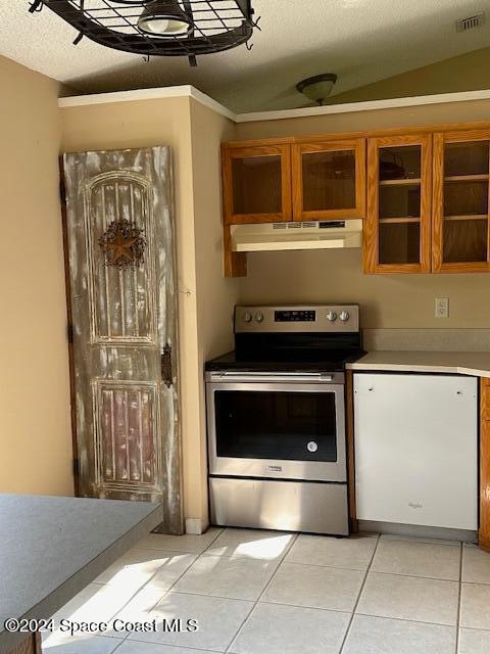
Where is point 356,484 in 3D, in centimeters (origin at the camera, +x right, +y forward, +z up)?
(56, 346, -79)

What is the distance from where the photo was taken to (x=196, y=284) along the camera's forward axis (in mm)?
3469

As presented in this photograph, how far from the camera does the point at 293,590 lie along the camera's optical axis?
2.89 m

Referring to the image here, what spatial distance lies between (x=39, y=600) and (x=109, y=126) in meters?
2.88

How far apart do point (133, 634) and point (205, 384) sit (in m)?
1.30

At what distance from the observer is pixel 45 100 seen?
3449 mm

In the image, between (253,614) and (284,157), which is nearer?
(253,614)

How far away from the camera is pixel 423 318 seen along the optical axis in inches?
154

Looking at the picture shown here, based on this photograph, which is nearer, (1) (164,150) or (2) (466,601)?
(2) (466,601)

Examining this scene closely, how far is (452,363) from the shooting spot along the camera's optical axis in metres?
3.37

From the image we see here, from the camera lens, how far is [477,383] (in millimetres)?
3236

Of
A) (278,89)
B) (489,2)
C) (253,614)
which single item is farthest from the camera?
(278,89)

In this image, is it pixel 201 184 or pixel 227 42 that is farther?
pixel 201 184

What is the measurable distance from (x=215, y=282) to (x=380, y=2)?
1587mm

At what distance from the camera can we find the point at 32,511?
4.84 feet

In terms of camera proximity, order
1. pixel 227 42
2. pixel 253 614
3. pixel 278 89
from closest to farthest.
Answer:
pixel 227 42 < pixel 253 614 < pixel 278 89

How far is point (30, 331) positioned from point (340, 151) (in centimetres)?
185

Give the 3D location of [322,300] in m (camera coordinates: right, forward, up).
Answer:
(0.45, 4.06, 0.15)

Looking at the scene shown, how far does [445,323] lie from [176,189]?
5.50 feet

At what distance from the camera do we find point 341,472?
3438 mm

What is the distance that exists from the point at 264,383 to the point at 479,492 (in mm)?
1149

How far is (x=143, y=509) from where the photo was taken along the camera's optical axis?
1490 millimetres

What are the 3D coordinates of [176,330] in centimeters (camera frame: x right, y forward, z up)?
(-35, 347, -2)
